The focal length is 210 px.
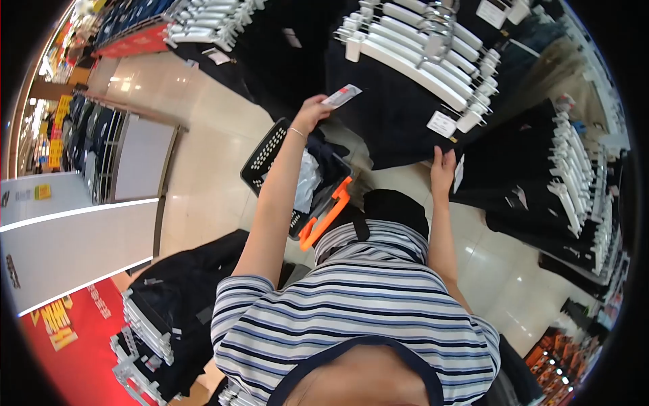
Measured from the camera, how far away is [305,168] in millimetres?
1122

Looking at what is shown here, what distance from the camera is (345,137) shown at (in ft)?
4.58

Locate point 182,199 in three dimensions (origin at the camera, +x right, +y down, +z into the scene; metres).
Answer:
(-1.368, -0.042, 1.756)

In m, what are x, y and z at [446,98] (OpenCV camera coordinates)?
(0.208, -0.171, 0.262)

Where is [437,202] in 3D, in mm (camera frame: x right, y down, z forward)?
(264, -1, 413)

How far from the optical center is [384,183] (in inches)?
53.33

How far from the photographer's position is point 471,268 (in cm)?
146.0

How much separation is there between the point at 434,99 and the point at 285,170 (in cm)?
31.7

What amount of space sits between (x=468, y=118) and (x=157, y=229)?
2.58 meters

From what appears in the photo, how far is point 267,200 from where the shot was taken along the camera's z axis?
38.3cm

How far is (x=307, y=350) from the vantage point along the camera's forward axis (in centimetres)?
16.8

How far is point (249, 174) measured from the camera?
1026 millimetres

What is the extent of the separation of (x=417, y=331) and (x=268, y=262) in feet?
0.76

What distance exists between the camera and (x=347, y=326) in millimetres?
195

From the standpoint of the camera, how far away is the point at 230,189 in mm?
1721
